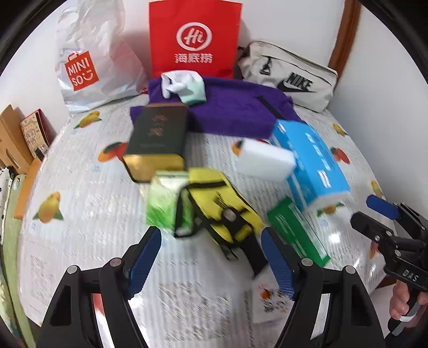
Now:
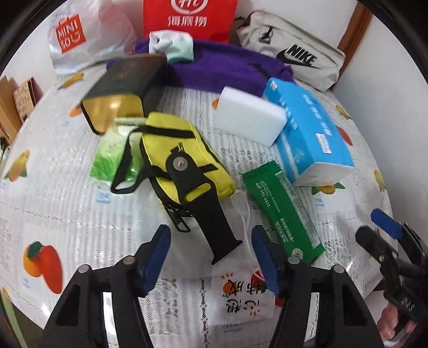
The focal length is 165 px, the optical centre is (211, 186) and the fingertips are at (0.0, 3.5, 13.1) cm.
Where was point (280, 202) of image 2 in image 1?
[294, 229]
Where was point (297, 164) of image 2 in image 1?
[304, 197]
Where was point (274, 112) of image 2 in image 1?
[286, 158]
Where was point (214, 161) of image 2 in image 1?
[245, 205]
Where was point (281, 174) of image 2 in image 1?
[293, 205]
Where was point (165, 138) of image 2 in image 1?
[208, 190]
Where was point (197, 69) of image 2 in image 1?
[213, 114]
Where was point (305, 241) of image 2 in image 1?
[315, 254]
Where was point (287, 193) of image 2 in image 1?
[299, 221]
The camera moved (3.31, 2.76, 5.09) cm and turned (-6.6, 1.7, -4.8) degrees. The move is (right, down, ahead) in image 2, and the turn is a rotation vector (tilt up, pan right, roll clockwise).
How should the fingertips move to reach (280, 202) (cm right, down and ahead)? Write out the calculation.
Match in image 1: (294, 229)
Lens distortion: too large to triangulate
Depth by eye ≈ 16.0 cm
Right of the camera ≈ 7.2 cm
Down from the camera ≈ 1.7 cm
Offset = (right, down, depth) - fingertips = (7.2, 1.7, 16.0) - (0.0, 3.5, 13.1) = (7.2, -1.8, 2.9) cm
Is that point where the fingertips would close? no
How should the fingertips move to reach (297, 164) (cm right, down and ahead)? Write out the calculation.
Match in image 1: (304, 197)
Lens distortion: too large to triangulate
Depth by eye ≈ 16.2 cm
Right of the camera ≈ 9.5 cm
Down from the camera ≈ -2.4 cm
Offset = (right, down, depth) - fingertips = (9.5, -2.4, 16.2) - (0.0, 3.5, 13.1) = (9.5, -5.9, 3.1) cm
Is that point where the fingertips would close? no
